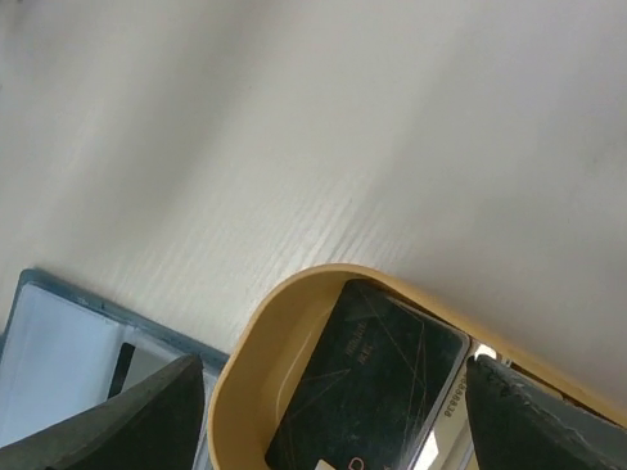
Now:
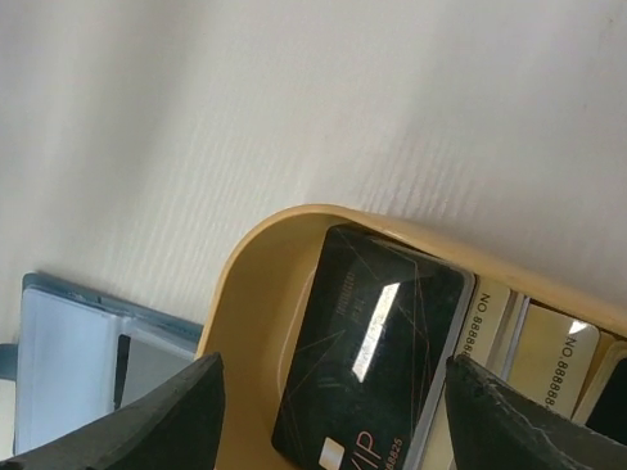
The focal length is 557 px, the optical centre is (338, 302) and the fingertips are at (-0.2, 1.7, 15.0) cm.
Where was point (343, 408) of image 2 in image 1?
[339, 435]
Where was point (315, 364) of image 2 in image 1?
[318, 394]
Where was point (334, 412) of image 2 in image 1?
[331, 438]
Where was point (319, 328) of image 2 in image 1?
[327, 364]
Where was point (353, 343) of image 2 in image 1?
[357, 381]
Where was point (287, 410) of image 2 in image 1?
[284, 431]
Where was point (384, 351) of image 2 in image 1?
[385, 391]
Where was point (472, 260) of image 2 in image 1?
[471, 326]
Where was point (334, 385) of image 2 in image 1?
[334, 415]
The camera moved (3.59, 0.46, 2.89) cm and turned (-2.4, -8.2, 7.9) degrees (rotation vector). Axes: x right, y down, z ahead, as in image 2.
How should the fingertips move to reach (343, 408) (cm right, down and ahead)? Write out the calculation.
In image 1: (339, 435)
Lens distortion: small
With the camera's turn undone = (339, 435) rotated by (2.4, 8.2, -7.9) degrees = (436, 405)
Disparity in x = 436 − 343 = 93 px
Pixels from centre = 436 − 338 = 98 px
Depth = (focal length × move right − pixels from centre × move ahead) ÷ disparity = (557 × 3.59 − 98 × 2.89) ÷ 93 = (1999.63 − 283.22) ÷ 93 = 1716.41 ÷ 93 = 18.5 cm
Right of the camera = (x − centre x) × depth ÷ focal length = (343 − 338) × 18.5 ÷ 557 = 0.2 cm
Down from the camera = (y − centre y) × depth ÷ focal length = (408 − 302) × 18.5 ÷ 557 = 3.5 cm
Offset = (right, down, depth) − fingertips = (0.2, 3.5, 18.5) − (-0.2, 1.7, 15.0) = (0.4, 1.8, 3.5) cm
Is that point where the fingertips would close? no
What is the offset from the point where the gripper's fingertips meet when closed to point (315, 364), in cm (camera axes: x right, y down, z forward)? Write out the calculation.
In image 1: (318, 394)
Lens distortion: small
With the camera's turn undone = (318, 394) rotated by (2.4, 8.2, -7.9) degrees = (409, 367)
Disparity in x = 409 − 315 = 94 px
Pixels from centre = 409 − 338 = 71 px
Depth = (focal length × move right − pixels from centre × move ahead) ÷ disparity = (557 × 3.59 − 71 × 2.89) ÷ 94 = (1999.63 − 205.19) ÷ 94 = 1794.44 ÷ 94 = 19.1 cm
Right of the camera = (x − centre x) × depth ÷ focal length = (315 − 338) × 19.1 ÷ 557 = -0.8 cm
Down from the camera = (y − centre y) × depth ÷ focal length = (364 − 302) × 19.1 ÷ 557 = 2.1 cm
Offset = (right, down, depth) − fingertips = (-0.8, 2.1, 19.1) − (-0.2, 1.7, 15.0) = (-0.6, 0.4, 4.1) cm
Is that point where the fingertips would close? no
